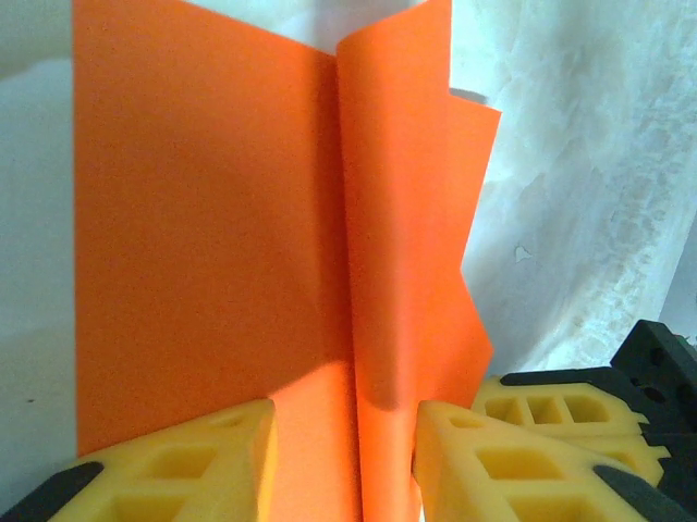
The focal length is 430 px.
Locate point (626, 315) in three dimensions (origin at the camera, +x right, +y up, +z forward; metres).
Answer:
(0.239, -0.043, 0.355)

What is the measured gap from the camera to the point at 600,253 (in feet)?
0.790

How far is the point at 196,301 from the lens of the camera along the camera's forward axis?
73 mm

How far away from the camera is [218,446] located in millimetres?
71

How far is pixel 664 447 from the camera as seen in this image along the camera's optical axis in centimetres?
11.5

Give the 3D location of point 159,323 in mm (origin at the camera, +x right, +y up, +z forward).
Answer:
(-30, -10, 69)

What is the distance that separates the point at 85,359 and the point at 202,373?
0.020 metres

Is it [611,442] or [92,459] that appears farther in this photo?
[611,442]

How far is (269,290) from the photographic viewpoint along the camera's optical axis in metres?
0.082

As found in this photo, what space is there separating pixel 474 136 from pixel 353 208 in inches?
2.05

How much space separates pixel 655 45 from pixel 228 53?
8.84 inches

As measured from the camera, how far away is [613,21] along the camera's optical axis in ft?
0.518

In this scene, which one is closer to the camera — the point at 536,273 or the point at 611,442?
the point at 611,442

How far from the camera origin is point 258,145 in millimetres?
71

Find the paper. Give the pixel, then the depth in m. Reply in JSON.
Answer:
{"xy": [207, 239], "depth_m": 0.071}

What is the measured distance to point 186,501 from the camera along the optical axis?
0.186ft

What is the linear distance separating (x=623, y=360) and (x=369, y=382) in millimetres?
120

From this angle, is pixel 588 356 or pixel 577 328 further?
pixel 588 356
